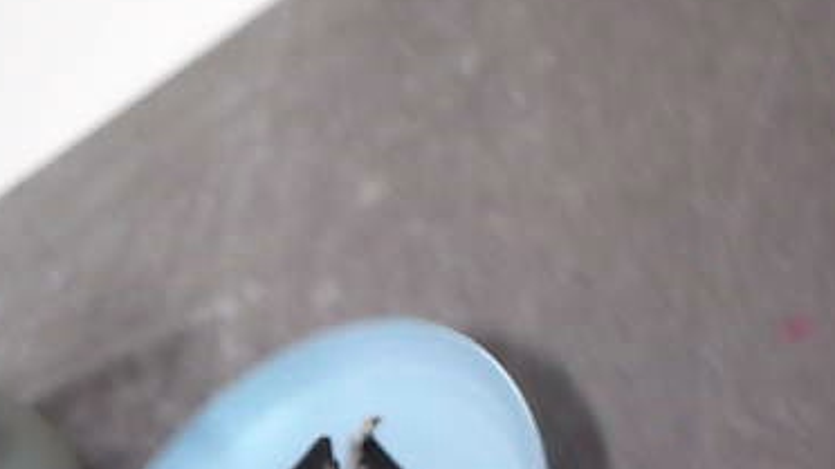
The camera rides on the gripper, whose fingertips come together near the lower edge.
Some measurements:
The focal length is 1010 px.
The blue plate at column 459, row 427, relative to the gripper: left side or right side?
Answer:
Right.
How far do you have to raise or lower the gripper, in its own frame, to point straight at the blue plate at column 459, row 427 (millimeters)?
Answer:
Down 99mm.
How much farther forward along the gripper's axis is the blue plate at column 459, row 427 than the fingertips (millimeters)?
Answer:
179mm.
